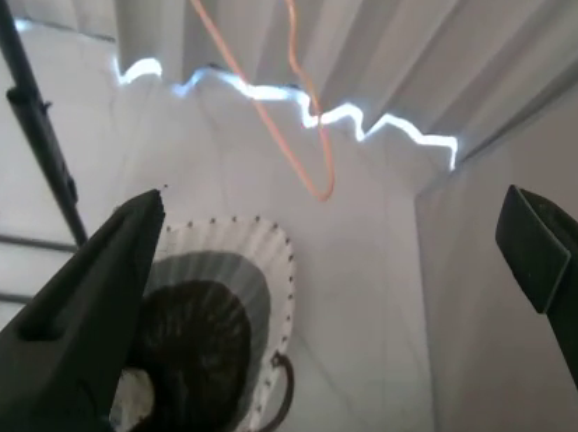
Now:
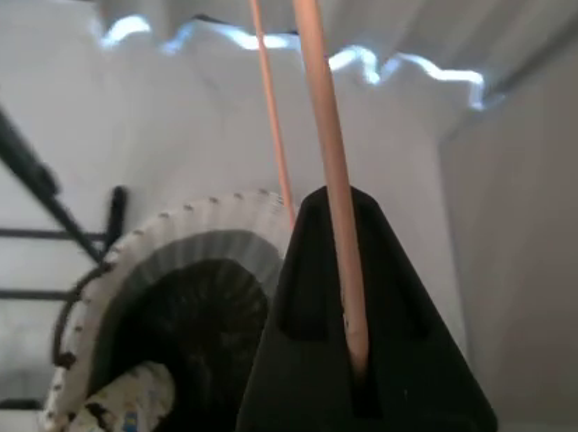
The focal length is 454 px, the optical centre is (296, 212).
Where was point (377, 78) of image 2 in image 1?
[363, 137]
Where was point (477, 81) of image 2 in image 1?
[453, 147]
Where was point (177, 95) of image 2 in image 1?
[182, 132]
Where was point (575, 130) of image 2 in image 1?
[533, 193]
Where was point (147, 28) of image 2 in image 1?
[161, 71]
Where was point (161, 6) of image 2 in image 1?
[178, 52]
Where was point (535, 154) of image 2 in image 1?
[499, 212]
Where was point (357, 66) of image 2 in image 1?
[348, 122]
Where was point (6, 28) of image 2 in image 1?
[34, 57]
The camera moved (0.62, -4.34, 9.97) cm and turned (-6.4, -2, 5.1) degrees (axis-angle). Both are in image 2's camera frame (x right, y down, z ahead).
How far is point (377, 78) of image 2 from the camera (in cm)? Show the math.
In image 1: (363, 137)
Lens distortion: small
Without the rotation = (363, 137) rotated by (6.4, 2, -5.1) degrees = (372, 77)
Disparity in x = 372 - 377 = -5 px, too small to triangulate
Depth ≈ 139.4 cm
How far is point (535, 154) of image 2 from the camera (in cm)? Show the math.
In image 1: (499, 212)
Lens distortion: small
Without the rotation = (499, 212) rotated by (6.4, 2, -5.1) degrees = (517, 141)
Disparity in x = 517 - 535 = -18 px
Pixels from centre = 517 - 296 = 221 px
Depth = (focal length × move right - pixels from centre × move ahead) / disparity = (454 × 0.62 - 221 × 9.97) / (-18) = (281.48 - 2203.37) / (-18) = -1921.89 / (-18) = 106.8 cm
